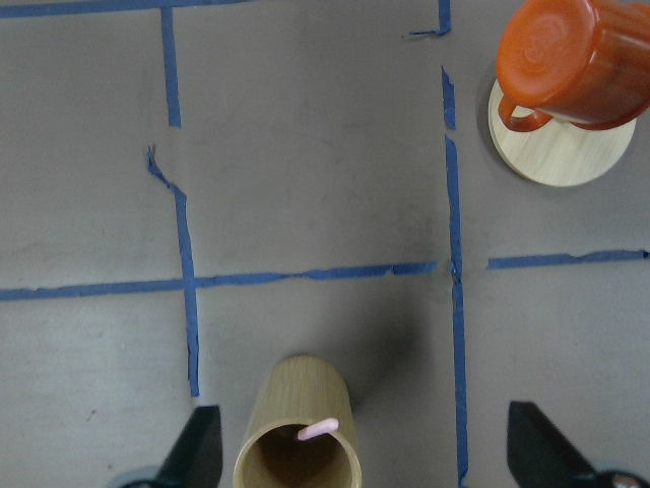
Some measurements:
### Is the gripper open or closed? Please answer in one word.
Open

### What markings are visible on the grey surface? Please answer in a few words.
Lines of blue tape

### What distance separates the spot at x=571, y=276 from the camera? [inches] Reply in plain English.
It's roughly 16.6 inches from the lens.

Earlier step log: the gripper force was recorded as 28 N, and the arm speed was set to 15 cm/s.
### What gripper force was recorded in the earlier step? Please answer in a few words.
28 N

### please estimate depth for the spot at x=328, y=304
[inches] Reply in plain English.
Looks like 16.5 inches.

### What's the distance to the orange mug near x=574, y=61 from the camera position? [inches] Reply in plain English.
9.8 inches or so.

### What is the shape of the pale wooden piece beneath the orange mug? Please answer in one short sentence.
The wooden piece is round.

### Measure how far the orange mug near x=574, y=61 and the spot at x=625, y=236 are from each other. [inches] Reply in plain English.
My estimate is 9.4 inches.

